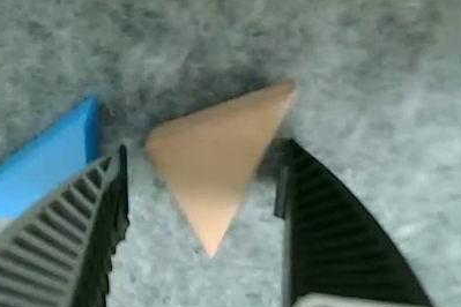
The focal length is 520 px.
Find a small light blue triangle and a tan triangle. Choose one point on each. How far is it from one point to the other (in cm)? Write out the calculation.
Small light blue triangle: at (62, 151), depth ≈ 11.9 cm
Tan triangle: at (206, 154), depth ≈ 11.3 cm
Gap in the image plane ≈ 3.2 cm
Depth gap = 11.9 − 11.3 = 0.6 cm
Distance = √(gap in the image plane² + depth gap²) = √(3.2² + 0.6²) = 3.3 cm
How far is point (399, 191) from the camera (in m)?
0.120
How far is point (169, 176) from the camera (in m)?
0.117
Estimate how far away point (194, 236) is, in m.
0.130
